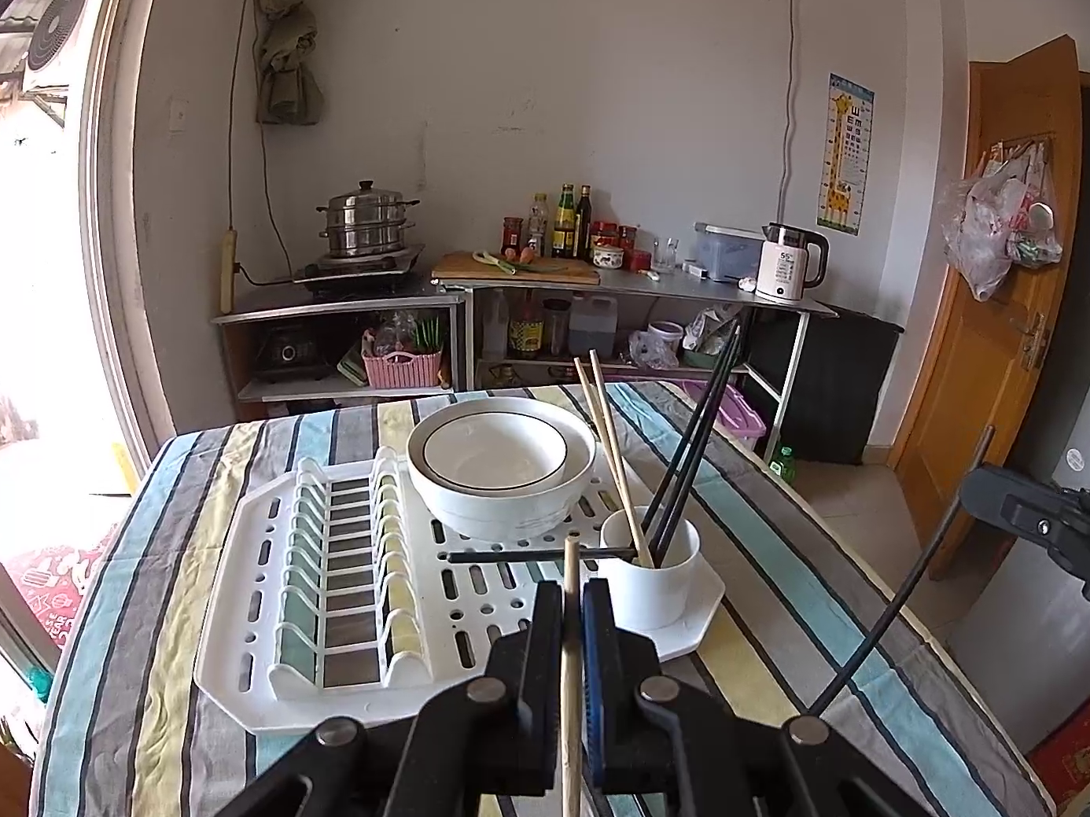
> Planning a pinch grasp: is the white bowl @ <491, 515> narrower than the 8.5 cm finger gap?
No
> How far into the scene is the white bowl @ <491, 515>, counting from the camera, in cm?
34.1 cm
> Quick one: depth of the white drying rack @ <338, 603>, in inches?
12.8 in
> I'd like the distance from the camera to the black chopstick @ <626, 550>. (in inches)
12.2 in
